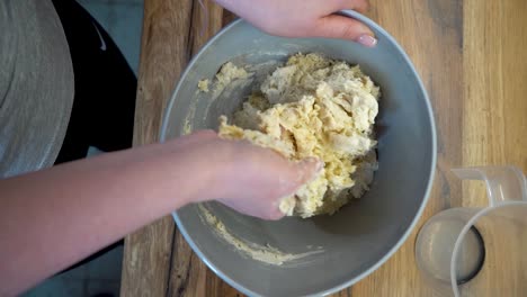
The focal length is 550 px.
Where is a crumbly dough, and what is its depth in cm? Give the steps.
Pixel: (315, 127)
Endpoints: (284, 65), (350, 198)
Span in the image = √((350 - 284)² + (198 - 65)²) = 148 px
Real span ≈ 14.5 cm
Distance = focal length · real span / span in the image = 550 · 14.5 / 148 = 53.9 cm
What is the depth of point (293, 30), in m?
0.519
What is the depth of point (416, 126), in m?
0.509
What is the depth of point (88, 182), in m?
0.358
